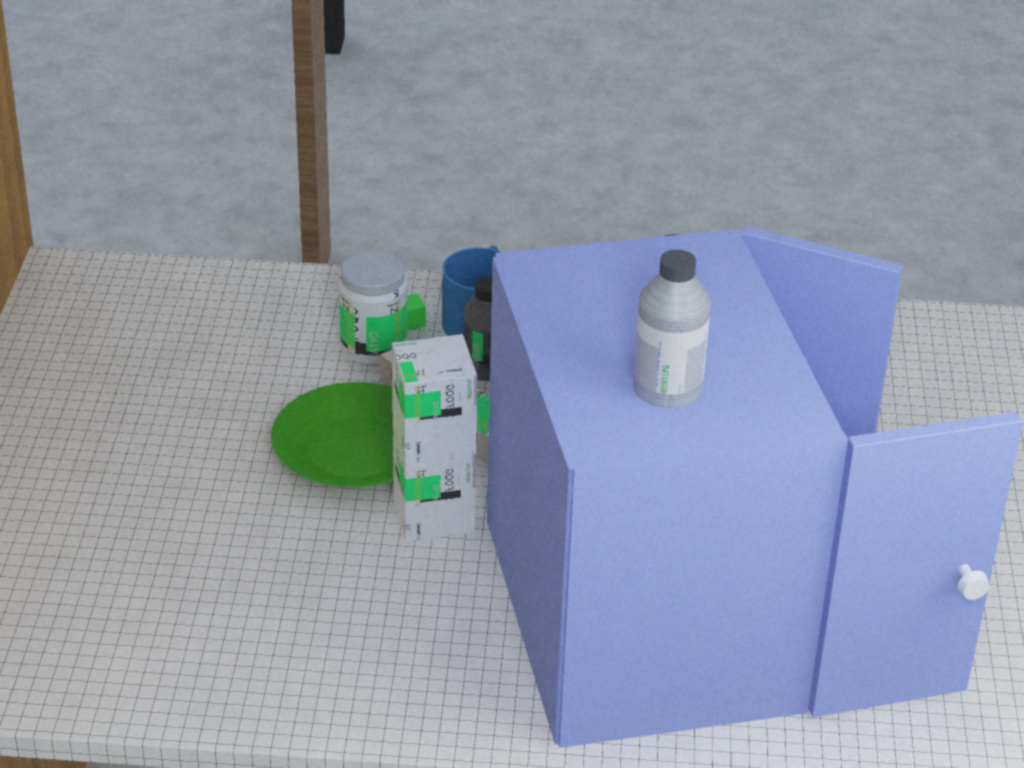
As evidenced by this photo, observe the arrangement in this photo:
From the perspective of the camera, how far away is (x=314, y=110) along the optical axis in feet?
12.45

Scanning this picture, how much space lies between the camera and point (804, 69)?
15.478 feet

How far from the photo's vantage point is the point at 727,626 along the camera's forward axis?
6.486ft

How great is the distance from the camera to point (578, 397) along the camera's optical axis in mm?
1908

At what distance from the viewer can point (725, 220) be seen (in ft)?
13.94

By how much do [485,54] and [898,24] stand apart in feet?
3.03

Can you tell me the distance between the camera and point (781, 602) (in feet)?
6.47

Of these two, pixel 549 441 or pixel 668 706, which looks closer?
pixel 549 441

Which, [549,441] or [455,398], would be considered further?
[455,398]

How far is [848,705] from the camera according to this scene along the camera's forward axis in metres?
2.06

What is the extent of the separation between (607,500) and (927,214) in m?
2.57

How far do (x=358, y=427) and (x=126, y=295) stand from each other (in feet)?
1.22

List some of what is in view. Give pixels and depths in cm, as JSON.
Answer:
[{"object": "plate", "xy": [338, 434], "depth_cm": 237.3}, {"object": "jar", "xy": [372, 305], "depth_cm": 242.0}]

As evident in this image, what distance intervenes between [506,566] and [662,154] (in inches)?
92.77

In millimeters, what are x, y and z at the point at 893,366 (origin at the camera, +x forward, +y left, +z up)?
(2499, -429, 20)

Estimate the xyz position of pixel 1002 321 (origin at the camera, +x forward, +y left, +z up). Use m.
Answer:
(2.573, -0.568, 0.072)

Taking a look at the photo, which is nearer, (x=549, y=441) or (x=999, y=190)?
(x=549, y=441)

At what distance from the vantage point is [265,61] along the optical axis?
4690 mm
